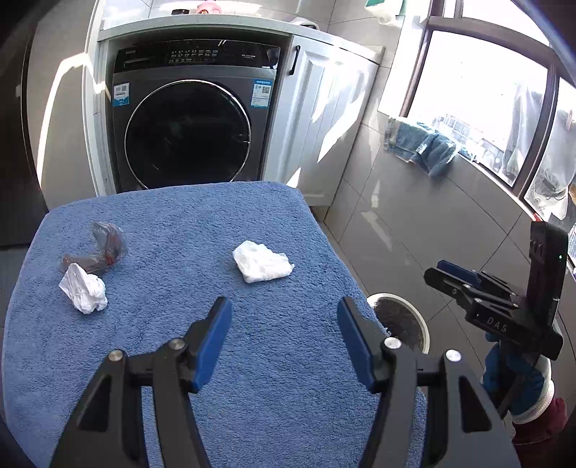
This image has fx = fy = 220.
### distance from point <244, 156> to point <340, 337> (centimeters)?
Best guess: 73 cm.

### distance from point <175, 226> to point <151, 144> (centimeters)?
Best guess: 53 cm.

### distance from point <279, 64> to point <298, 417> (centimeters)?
Best guess: 92 cm.

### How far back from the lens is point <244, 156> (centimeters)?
It's about 78 cm away.

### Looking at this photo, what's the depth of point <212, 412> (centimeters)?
Approximately 16 cm.

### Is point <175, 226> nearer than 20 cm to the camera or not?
No

